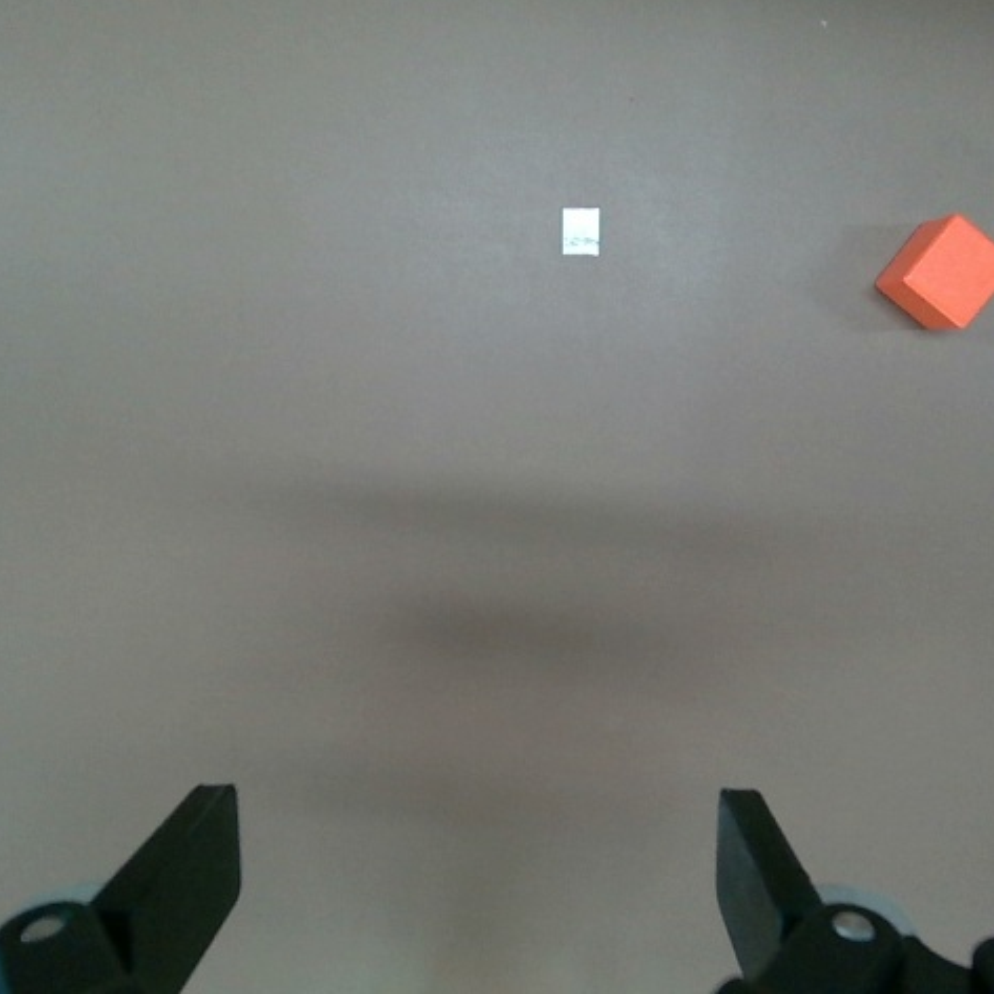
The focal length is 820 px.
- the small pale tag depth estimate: 53.1 cm
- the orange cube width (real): 6.2 cm
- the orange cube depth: 48.6 cm
